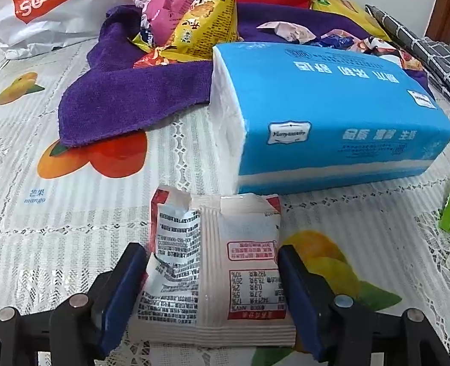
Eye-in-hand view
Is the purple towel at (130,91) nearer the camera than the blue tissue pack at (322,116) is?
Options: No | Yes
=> No
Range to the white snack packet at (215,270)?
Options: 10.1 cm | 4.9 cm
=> 10.1 cm
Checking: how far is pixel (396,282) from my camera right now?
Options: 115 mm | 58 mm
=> 115 mm
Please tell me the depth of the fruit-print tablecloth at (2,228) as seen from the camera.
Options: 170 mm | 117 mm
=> 117 mm
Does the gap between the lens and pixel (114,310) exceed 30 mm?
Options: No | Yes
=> Yes
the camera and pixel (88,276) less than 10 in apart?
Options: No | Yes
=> Yes
